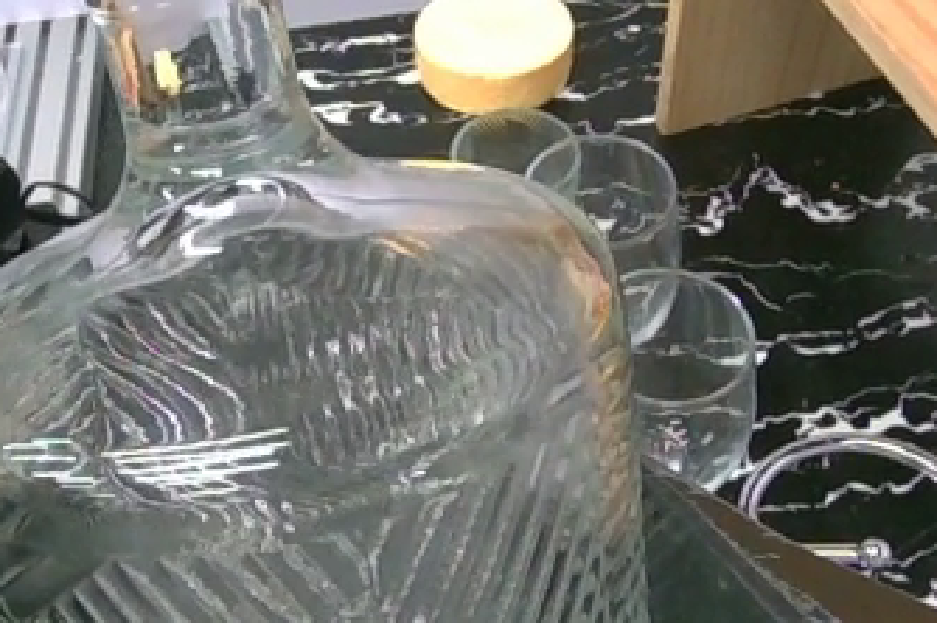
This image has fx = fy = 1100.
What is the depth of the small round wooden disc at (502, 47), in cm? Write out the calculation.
Physical size ~ 10.6 cm
Edge pixels: (416, 47), (573, 47)
Size in the image = 573 - 416 = 157 px
Depth = focal length * physical size / size in the image = 1100 * 10.6 / 157 = 74.3 cm
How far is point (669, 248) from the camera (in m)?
0.457
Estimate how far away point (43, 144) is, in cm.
79.9
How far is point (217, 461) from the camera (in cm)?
9.1
